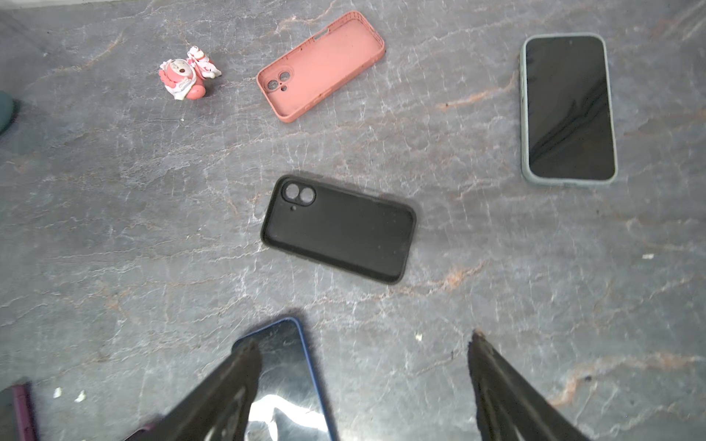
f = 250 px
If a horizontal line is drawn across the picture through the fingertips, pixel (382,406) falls below it.
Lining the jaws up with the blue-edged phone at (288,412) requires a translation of 6.5cm left and 16.3cm down.
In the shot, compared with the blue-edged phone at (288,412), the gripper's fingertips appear higher.
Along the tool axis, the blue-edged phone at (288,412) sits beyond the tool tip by 6.2cm.
